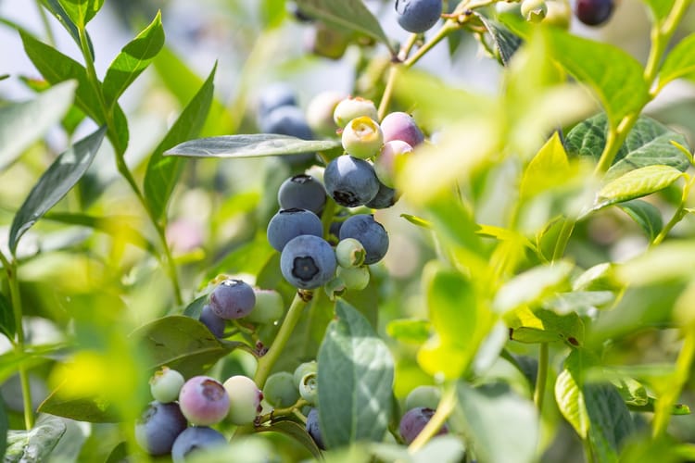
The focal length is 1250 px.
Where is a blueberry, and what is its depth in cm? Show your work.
Pixel: (308, 262)
Edge pixels: (280, 262), (334, 262)
Size in the image = 334 - 280 = 54 px
Actual size ≈ 1.6 cm
Distance = focal length * actual size / size in the image = 1250 * 1.6 / 54 = 37.0 cm
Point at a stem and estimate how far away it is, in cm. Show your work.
Pixel: (282, 337)
Edge pixels: (256, 384), (306, 291)
Size in the image = sqrt((306 - 256)^2 + (384 - 291)^2) = 106 px
Actual size ≈ 3.2 cm
Distance = focal length * actual size / size in the image = 1250 * 3.2 / 106 = 37.7 cm
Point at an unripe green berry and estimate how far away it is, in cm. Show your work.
Pixel: (354, 110)
Edge pixels: (333, 115), (375, 106)
Size in the image = sqrt((375 - 333)^2 + (115 - 106)^2) = 43 px
Actual size ≈ 1.3 cm
Distance = focal length * actual size / size in the image = 1250 * 1.3 / 43 = 37.8 cm
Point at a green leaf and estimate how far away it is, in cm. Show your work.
Pixel: (249, 146)
Edge pixels: (164, 154), (338, 143)
Size in the image = sqrt((338 - 164)^2 + (154 - 143)^2) = 174 px
Actual size ≈ 4.9 cm
Distance = focal length * actual size / size in the image = 1250 * 4.9 / 174 = 35.2 cm
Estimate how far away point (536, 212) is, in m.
0.28
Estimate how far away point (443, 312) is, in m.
0.28
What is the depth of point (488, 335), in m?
0.29
